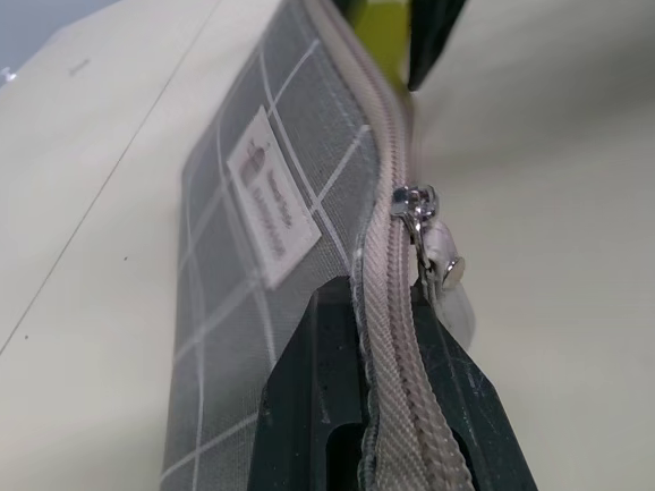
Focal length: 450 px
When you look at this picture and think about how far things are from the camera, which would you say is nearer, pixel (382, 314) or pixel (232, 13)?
In the comparison between pixel (382, 314) and pixel (232, 13), the closer to the camera is pixel (382, 314).
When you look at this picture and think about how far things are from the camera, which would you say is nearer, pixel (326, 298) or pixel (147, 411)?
In the comparison between pixel (326, 298) and pixel (147, 411), the closer to the camera is pixel (326, 298).
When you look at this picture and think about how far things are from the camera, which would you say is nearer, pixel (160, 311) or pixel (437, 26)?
In the comparison between pixel (160, 311) and pixel (437, 26), the closer to the camera is pixel (437, 26).
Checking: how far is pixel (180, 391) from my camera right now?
The camera sees pixel (180, 391) at a depth of 162 mm.
